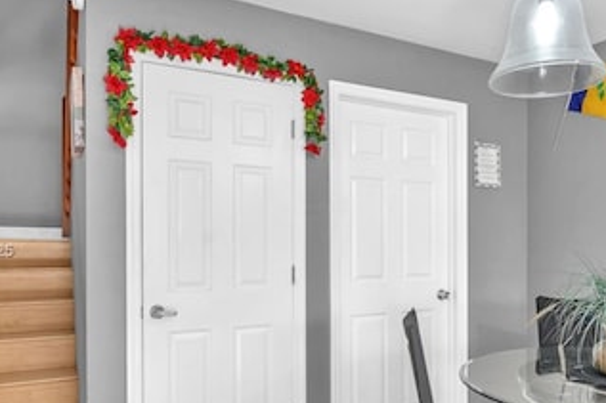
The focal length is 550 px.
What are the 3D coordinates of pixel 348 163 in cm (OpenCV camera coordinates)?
(27, -20, 306)

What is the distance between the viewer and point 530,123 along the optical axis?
11.7ft

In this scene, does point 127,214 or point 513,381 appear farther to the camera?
point 127,214

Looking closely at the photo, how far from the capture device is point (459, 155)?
10.9 ft

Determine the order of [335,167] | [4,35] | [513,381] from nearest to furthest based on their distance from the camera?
[513,381] → [335,167] → [4,35]

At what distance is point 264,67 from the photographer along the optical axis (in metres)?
2.85

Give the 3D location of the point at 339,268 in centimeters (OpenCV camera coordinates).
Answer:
(21, 37, 298)

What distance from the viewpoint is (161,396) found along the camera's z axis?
2.56 meters

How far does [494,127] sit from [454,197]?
574 mm

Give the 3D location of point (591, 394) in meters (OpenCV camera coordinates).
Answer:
(0.96, 0.64, 1.66)

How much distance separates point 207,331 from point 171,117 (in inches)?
39.8

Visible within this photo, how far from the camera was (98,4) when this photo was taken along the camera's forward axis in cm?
263

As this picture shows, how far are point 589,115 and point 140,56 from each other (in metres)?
2.47

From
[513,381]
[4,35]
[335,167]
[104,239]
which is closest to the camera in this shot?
[513,381]

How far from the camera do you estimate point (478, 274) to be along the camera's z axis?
334 cm

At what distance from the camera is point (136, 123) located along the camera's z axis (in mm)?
2602

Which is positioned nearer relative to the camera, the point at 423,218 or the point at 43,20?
the point at 423,218

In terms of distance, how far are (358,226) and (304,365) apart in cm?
82

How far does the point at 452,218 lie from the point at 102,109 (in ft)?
6.52

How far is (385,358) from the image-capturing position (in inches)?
121

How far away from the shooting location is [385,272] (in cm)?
313

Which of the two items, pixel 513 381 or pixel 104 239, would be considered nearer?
pixel 513 381

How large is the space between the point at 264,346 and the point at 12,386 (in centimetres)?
126
